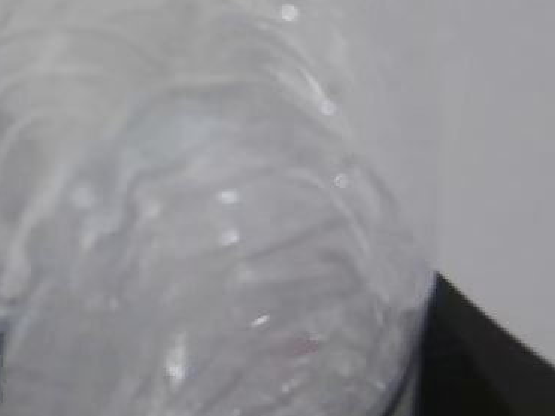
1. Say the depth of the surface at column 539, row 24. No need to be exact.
0.30 metres.
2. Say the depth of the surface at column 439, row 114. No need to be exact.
0.33 metres.
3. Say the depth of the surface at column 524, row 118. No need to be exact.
0.31 metres.
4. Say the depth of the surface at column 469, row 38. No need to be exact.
0.32 metres.
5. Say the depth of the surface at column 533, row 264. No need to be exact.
0.33 metres.
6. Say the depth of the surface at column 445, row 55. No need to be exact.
0.32 metres.
